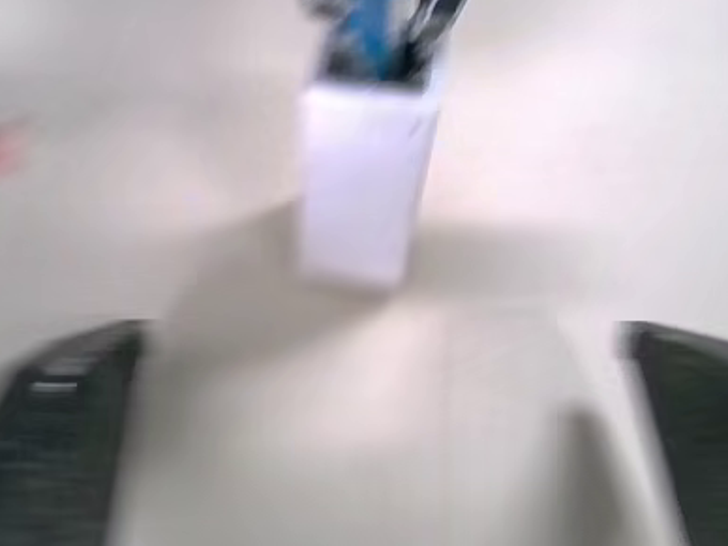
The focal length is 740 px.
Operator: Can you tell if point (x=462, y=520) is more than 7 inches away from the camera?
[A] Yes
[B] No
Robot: B
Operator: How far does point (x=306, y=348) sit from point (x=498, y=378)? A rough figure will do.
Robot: 1 inch.
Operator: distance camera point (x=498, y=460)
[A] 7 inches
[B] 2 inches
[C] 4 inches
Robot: C
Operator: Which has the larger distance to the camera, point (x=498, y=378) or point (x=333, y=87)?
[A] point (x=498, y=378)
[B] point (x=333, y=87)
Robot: A
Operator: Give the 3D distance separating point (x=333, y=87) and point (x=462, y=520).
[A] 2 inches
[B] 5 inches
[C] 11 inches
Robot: A
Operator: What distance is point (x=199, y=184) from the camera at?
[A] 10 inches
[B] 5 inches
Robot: B
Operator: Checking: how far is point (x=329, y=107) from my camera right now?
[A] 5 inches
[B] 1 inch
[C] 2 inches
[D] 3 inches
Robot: D
